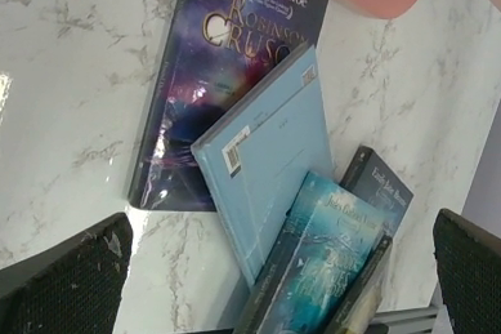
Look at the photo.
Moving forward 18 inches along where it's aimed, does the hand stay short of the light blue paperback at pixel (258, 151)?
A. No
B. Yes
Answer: A
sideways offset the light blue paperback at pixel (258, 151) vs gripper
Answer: 20 millimeters left
